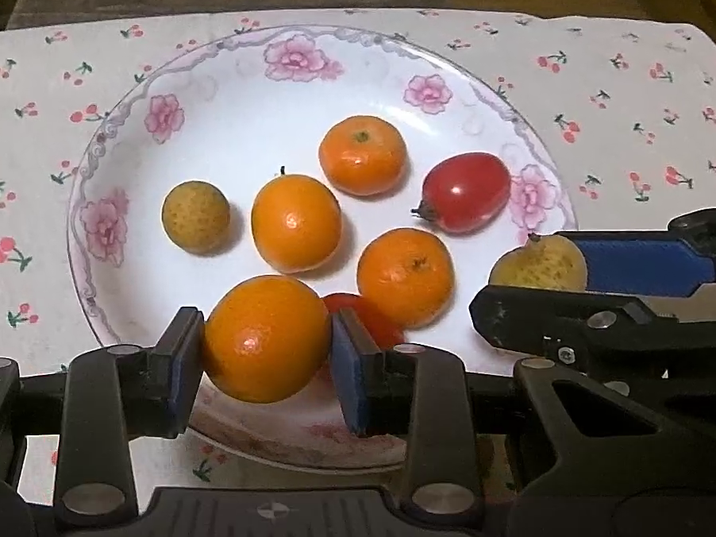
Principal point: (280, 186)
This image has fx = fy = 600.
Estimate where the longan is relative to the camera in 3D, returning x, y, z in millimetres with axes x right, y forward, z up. (-27, 212, -10)
